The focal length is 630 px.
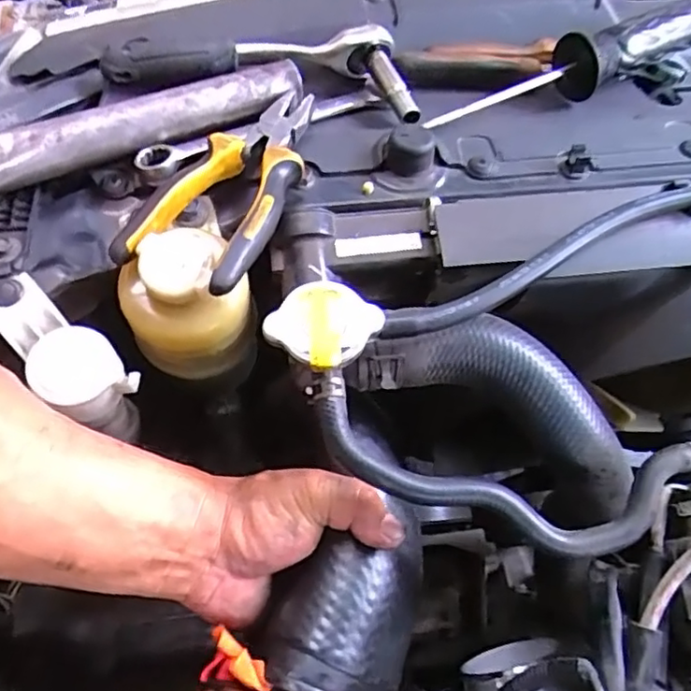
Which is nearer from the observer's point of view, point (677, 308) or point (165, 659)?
point (677, 308)

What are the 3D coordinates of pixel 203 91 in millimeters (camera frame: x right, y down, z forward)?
(-91, -163, 402)

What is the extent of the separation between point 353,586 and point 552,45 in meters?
0.402

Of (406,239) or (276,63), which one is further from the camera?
(276,63)

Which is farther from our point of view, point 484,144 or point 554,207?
point 484,144

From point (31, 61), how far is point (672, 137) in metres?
0.464

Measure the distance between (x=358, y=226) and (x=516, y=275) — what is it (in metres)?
0.097

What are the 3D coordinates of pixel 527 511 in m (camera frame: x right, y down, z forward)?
(0.092, 0.084, 0.318)

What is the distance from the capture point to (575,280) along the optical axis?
0.370m

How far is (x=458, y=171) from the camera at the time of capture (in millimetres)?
409

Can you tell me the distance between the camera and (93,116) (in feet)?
1.235

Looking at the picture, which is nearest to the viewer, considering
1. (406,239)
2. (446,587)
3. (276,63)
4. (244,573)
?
(244,573)

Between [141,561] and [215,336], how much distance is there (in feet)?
0.407

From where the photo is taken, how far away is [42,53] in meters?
0.466

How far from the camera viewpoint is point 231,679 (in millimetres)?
327

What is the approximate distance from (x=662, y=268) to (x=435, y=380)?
0.146m

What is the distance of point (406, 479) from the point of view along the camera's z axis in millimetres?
312

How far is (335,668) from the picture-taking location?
311 millimetres

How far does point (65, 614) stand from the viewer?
1.480 feet

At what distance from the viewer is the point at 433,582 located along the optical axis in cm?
50.0

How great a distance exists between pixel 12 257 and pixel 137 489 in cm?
15.7

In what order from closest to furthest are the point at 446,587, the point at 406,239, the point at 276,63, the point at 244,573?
the point at 244,573 < the point at 406,239 < the point at 276,63 < the point at 446,587

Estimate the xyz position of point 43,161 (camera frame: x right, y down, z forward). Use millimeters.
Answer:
(-176, -107, 364)
